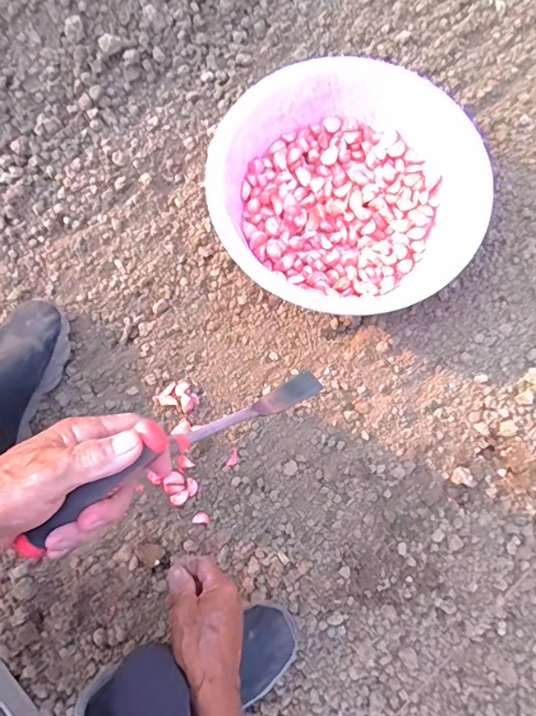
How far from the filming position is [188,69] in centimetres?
80.5

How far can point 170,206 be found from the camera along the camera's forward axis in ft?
2.508

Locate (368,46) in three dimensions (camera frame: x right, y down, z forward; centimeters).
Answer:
(17.7, -54.7, 84.7)

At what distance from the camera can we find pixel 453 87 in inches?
32.78

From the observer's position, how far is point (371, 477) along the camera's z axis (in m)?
0.675

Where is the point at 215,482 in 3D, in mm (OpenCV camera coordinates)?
(-73, 175, 676)

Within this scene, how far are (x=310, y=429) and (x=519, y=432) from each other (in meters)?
0.293

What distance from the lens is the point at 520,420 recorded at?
0.686 meters

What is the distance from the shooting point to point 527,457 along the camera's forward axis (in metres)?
0.678

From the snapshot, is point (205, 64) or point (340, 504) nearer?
point (340, 504)

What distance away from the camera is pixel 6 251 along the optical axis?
2.412 feet

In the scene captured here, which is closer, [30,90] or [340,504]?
[340,504]

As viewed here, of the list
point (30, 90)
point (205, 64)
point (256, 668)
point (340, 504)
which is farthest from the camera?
point (205, 64)

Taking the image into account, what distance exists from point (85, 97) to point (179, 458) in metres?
0.578

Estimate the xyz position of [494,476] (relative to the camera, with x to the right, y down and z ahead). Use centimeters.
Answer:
(32.2, 16.9, 68.6)

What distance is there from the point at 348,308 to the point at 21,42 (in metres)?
0.639

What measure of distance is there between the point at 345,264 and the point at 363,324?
94mm

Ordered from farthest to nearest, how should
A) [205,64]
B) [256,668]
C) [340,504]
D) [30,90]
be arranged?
[205,64] > [30,90] > [340,504] > [256,668]

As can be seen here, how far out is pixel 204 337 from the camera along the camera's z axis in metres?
0.724

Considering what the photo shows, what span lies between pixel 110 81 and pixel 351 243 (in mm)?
465

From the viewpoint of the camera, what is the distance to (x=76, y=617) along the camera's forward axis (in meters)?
0.635

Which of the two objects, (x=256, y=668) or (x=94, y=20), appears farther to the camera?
(x=94, y=20)

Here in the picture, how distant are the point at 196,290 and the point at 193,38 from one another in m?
0.434
